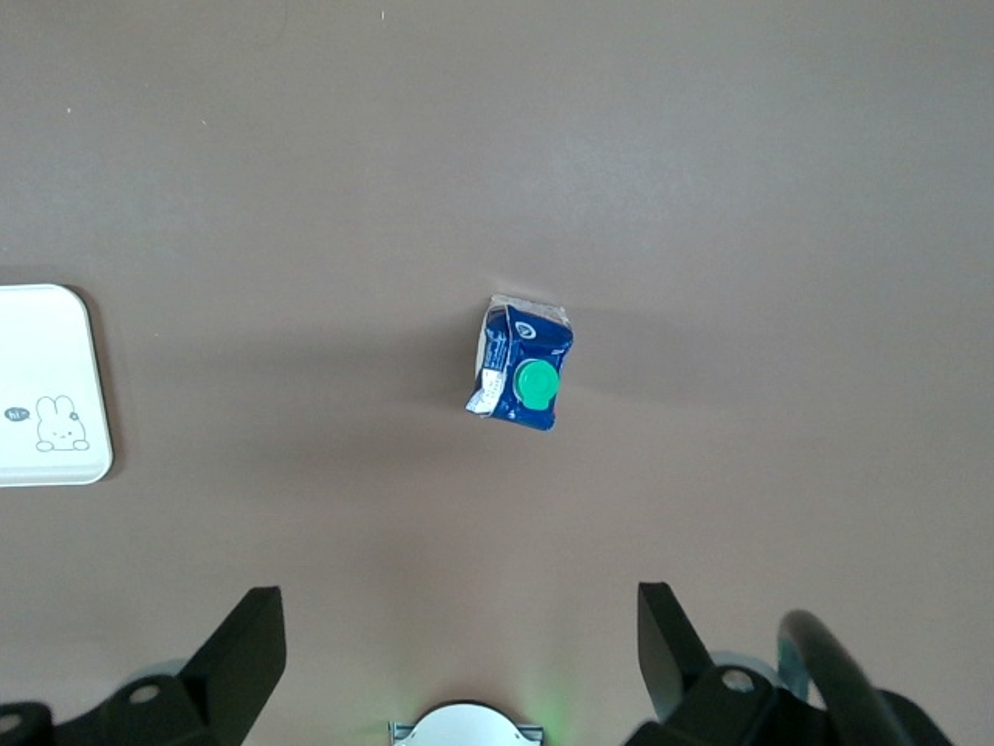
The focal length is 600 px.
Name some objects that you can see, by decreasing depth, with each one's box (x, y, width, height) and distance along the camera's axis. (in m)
1. white plastic tray: [0, 284, 113, 202]; 0.655 m
2. blue milk carton: [466, 295, 107, 136]; 0.434 m

